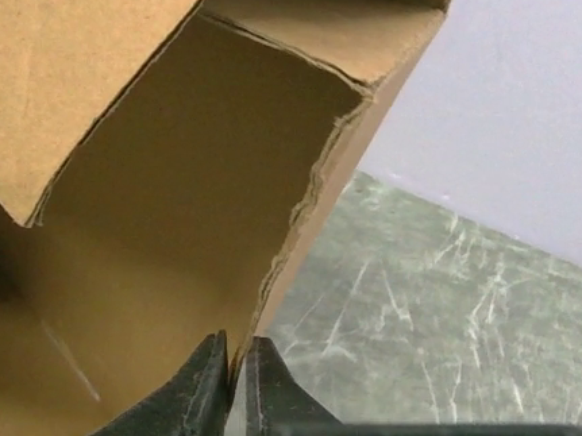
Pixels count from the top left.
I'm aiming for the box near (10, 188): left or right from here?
Left, that's it.
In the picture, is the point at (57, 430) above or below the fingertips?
The point at (57, 430) appears below the fingertips in the picture.
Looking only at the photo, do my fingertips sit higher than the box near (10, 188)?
No.
